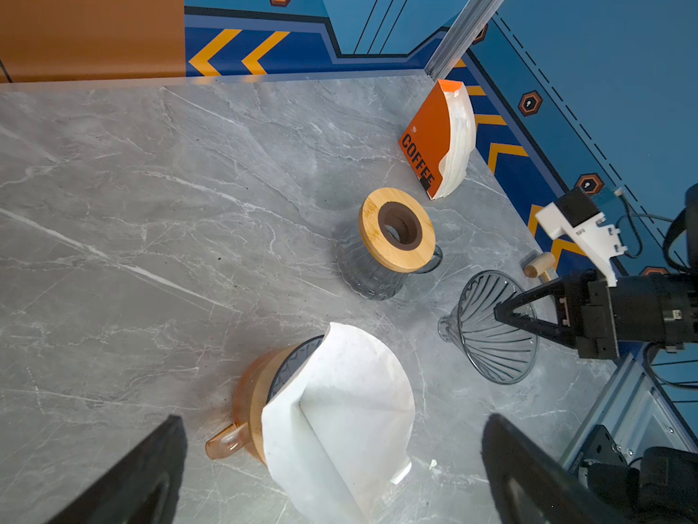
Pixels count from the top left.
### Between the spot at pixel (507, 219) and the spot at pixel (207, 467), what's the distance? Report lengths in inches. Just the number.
25

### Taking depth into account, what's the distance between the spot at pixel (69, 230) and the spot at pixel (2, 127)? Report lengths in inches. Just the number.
5

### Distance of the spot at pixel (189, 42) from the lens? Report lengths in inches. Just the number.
17

